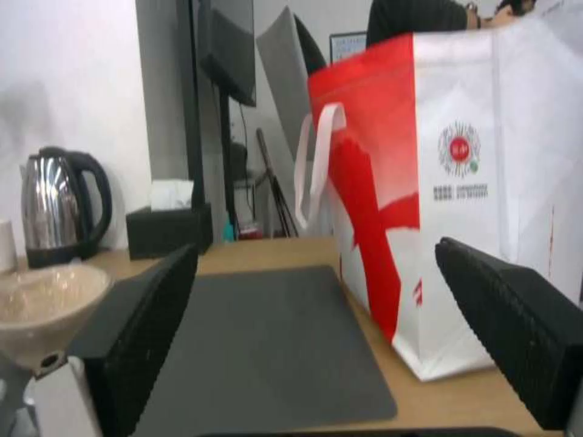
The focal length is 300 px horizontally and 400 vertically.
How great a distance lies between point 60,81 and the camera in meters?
0.777

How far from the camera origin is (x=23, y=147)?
0.803m

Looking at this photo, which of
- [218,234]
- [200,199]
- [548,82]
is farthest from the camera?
[218,234]

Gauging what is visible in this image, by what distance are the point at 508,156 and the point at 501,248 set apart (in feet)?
0.215

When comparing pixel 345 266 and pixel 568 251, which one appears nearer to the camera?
pixel 568 251

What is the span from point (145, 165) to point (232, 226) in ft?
1.561

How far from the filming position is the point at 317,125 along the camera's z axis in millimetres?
368

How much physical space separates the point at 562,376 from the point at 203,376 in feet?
1.053

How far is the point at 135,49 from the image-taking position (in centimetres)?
76.7

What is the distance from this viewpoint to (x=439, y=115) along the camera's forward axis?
0.281 meters

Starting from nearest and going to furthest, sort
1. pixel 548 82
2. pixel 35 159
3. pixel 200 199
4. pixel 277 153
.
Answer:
1. pixel 548 82
2. pixel 35 159
3. pixel 200 199
4. pixel 277 153

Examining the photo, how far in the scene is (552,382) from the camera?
2.72 inches

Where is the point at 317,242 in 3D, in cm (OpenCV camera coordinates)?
(6.5, 4.7, 79.8)

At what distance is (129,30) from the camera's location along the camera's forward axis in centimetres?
75.9

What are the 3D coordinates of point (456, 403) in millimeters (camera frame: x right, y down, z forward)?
(148, 125, 269)

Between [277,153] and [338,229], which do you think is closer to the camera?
[338,229]

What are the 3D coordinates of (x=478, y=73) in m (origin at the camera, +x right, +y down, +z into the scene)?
(0.174, -0.102, 0.277)

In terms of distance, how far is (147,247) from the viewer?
737mm

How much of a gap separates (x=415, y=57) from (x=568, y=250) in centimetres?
20.6

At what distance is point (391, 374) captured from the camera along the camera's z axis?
0.306 m

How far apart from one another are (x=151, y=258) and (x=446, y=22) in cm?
109.7

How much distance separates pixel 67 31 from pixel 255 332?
2.623ft

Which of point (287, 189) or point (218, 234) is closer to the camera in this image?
point (218, 234)
